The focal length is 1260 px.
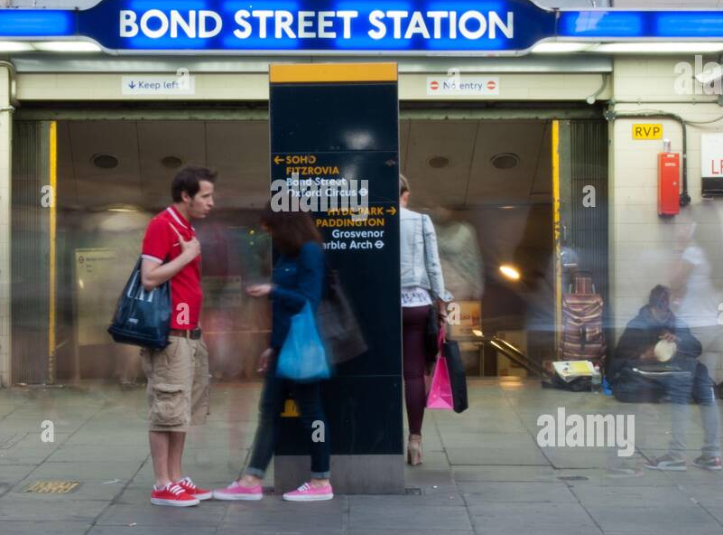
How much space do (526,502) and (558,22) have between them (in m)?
4.87

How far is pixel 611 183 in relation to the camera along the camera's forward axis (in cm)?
1169

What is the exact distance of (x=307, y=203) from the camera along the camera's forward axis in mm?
7323

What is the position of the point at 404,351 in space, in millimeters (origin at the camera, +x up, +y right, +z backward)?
(-557, 285, -8341)

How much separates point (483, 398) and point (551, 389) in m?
0.81

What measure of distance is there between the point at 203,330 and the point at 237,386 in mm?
679

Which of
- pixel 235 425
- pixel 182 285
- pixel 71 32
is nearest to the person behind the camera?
pixel 182 285

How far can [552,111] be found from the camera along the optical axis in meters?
11.9

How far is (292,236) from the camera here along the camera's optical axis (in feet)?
23.2

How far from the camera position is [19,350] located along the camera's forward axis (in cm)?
1158

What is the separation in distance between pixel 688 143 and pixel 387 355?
528 cm

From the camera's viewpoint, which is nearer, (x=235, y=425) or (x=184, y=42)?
(x=235, y=425)

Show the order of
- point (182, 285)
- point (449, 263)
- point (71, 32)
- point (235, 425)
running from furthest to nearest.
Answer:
point (449, 263) > point (71, 32) > point (235, 425) > point (182, 285)

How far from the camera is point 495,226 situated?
12.4 m

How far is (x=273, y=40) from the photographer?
36.0 feet

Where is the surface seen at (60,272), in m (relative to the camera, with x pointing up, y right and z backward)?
(-0.05, -2.84, -11.81)

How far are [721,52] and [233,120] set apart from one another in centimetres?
452

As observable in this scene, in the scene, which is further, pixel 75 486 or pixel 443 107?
pixel 443 107

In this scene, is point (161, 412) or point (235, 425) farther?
point (235, 425)

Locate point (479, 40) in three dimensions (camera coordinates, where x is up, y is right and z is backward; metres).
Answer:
(1.98, 1.03, -10.99)

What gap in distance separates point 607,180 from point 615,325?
1.35 m

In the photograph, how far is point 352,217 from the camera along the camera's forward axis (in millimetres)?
7337

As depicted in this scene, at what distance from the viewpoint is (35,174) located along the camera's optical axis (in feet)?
38.5
